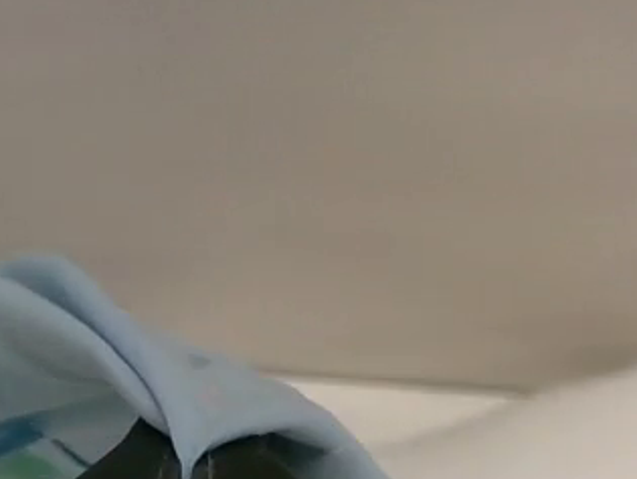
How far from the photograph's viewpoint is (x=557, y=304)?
55.6cm

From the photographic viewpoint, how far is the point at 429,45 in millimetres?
402

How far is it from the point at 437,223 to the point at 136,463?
420 mm

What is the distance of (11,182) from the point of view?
0.510 meters

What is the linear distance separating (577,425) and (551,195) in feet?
0.426

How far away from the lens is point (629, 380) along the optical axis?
480 mm

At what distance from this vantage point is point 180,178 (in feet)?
1.618

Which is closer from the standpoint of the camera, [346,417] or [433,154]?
[433,154]

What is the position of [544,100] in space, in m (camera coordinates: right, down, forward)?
(0.113, -0.070, 0.423)

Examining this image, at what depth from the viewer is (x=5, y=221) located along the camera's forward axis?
1.782 feet

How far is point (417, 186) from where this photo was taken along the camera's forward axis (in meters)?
0.480

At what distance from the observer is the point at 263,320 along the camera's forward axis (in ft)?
1.994

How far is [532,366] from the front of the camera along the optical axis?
0.621m

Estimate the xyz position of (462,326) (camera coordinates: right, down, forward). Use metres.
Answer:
(0.102, 0.063, 0.587)

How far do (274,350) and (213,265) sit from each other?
0.375 feet

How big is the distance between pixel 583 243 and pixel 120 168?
0.287 metres

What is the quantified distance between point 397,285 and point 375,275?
1.8 cm

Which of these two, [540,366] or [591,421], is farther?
[540,366]

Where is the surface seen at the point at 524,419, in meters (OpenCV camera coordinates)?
(0.113, 0.100, 0.450)

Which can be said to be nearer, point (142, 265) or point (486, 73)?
point (486, 73)

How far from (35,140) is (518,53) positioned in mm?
280
